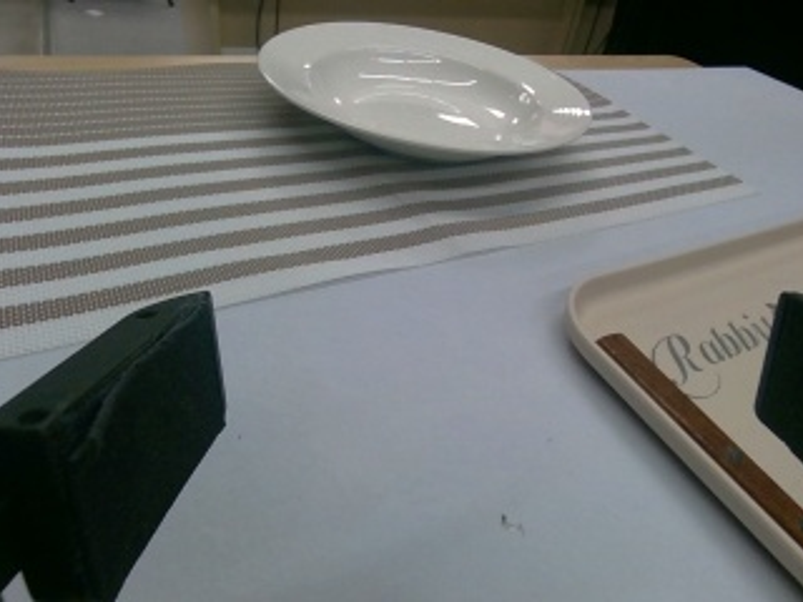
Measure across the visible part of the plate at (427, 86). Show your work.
Physical size ≈ 20.2 cm
Opposite edges: (260, 57), (585, 129)
Size in the image = √((585 − 260)² + (129 − 57)²) = 333 px
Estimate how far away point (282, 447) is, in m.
0.170
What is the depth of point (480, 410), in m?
0.194
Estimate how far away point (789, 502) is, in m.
0.168
